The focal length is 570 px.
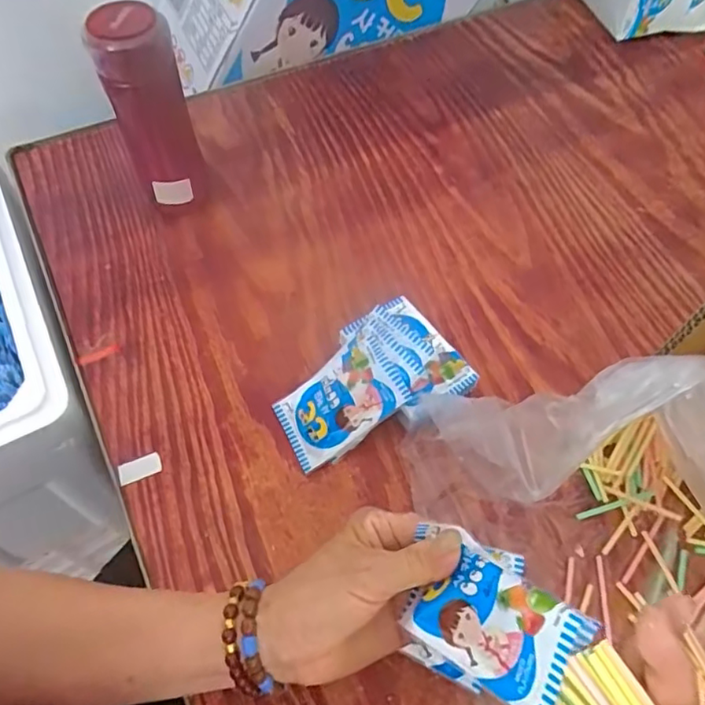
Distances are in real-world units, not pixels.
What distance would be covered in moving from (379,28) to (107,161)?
0.409m

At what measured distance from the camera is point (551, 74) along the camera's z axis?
2.388 feet

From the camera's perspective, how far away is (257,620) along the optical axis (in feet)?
0.974

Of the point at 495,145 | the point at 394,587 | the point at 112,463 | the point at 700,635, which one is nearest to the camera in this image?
the point at 394,587

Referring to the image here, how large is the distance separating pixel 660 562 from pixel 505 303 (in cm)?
24.5

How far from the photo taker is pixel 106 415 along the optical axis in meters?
0.472

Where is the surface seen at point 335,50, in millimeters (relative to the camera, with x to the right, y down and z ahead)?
(-23, -408, 769)

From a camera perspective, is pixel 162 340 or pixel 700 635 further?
pixel 162 340

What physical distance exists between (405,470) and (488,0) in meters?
0.828

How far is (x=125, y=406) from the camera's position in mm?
477

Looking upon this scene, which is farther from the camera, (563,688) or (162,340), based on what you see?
(162,340)

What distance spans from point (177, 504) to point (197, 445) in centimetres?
4.9

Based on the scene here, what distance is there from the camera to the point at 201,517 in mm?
427

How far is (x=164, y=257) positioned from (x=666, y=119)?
59.7 cm

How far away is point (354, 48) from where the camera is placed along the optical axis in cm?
77.5

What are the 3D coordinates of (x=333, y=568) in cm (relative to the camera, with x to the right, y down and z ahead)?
(-1.0, 11.7, 30.7)

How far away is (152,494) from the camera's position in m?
0.436

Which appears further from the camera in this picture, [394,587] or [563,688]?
[394,587]

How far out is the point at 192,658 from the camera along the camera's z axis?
0.295 m

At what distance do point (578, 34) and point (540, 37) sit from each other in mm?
63

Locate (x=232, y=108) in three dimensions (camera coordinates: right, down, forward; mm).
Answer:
(-148, -300, 699)

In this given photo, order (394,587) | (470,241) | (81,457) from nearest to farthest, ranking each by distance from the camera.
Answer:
1. (394,587)
2. (81,457)
3. (470,241)

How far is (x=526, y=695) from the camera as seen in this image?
23.6cm
